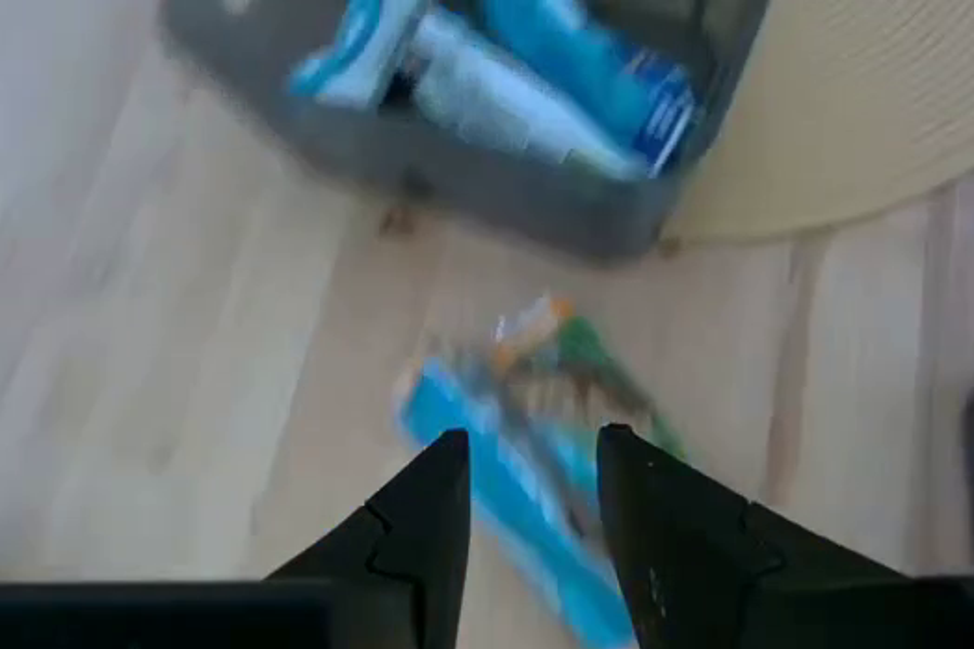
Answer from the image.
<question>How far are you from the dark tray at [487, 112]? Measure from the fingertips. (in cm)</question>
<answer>Around 17.9 cm to the dark tray at [487, 112].</answer>
